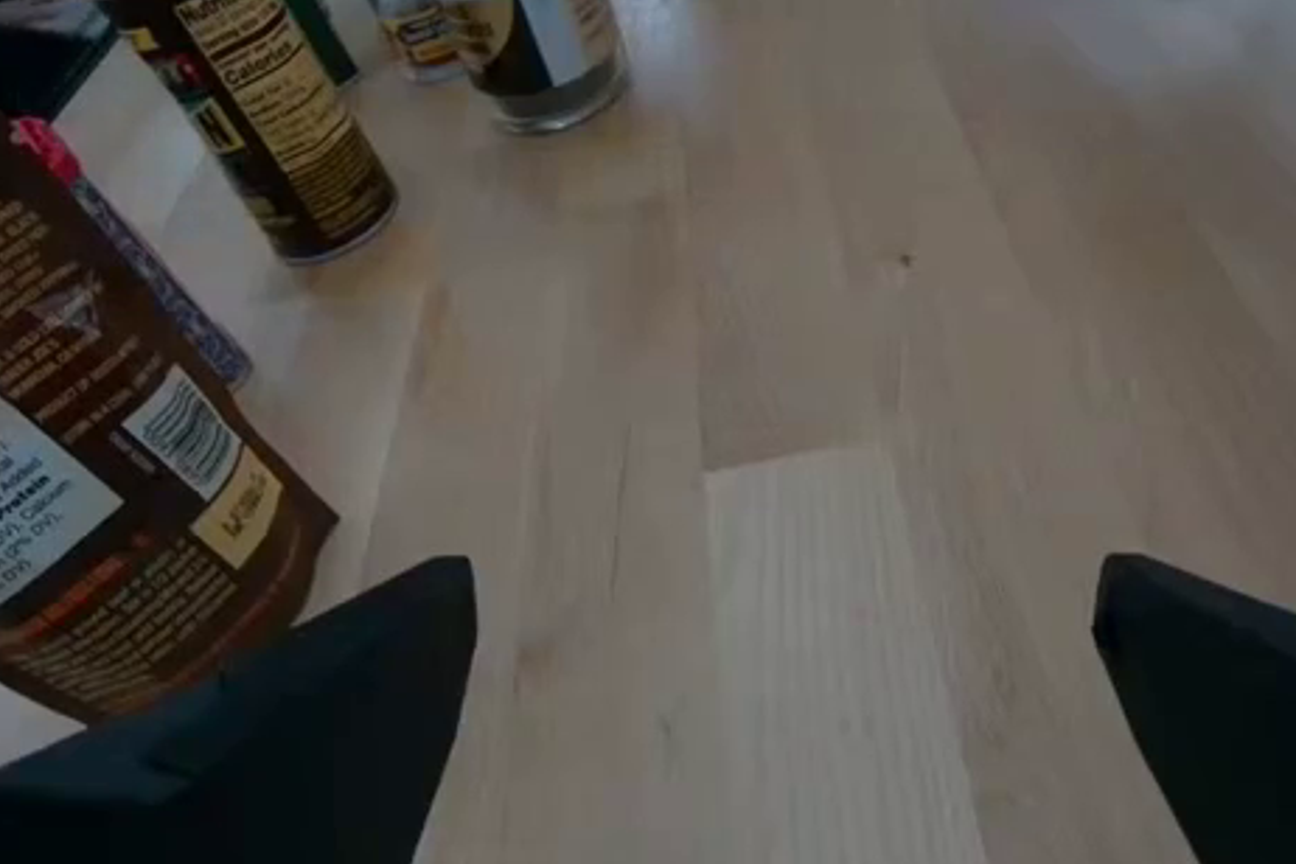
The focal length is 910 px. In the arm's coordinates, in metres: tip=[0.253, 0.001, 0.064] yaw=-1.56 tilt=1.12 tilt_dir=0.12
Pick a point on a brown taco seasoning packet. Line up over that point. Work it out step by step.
Brown taco seasoning packet: at (54, 514)
Going straight down, the gripper lands at: (849, 812)
Offset right in the picture ≈ -0.139 m
Offset up in the picture ≈ 0.043 m
Picture right, in the arm's axes = (cos(yaw), sin(yaw)) = (cos(-1.56), sin(-1.56)) = (0.011, -1.000)
Picture up, in the arm's axes = (-sin(yaw), cos(yaw)) = (1.000, 0.011)
Move = offset right * picture right + offset up * picture up = -0.139 * (0.011, -1.000) + 0.043 * (1.000, 0.011) = (0.041, 0.139) m
New position = tip + move = (0.253, 0.001) + (0.041, 0.139) = (0.294, 0.140) m
Length of the move = sqrt(0.041^2 + 0.139^2) = 0.145 m
Lined up before moving (within 0.02 m)? 0.145 >= 0.02, so no
